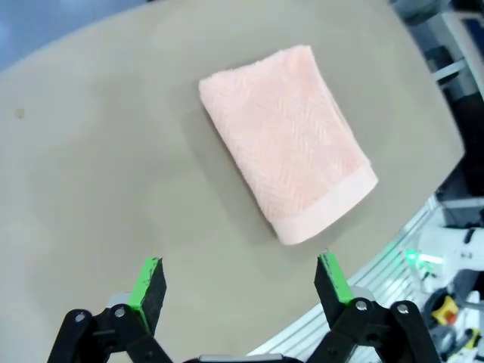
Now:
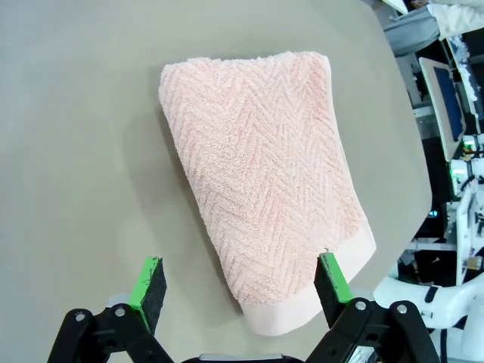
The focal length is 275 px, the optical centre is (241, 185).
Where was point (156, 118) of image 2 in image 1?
[202, 111]
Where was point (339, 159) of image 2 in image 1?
[334, 117]
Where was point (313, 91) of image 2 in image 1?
[304, 74]
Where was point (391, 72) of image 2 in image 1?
[399, 36]
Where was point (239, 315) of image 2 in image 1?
[274, 236]
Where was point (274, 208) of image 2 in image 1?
[280, 154]
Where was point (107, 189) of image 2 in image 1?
[178, 158]
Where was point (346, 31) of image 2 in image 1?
[345, 12]
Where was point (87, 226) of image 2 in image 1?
[168, 181]
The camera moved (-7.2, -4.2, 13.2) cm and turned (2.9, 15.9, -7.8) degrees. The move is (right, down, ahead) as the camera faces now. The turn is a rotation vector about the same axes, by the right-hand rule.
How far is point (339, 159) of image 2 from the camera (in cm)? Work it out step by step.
Same point in image 1: (334, 117)
Lens distortion: too large to triangulate
Estimated depth ~ 29.9 cm
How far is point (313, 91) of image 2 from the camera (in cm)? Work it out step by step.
Same point in image 1: (304, 74)
Lens distortion: too large to triangulate
Estimated depth ~ 27.7 cm
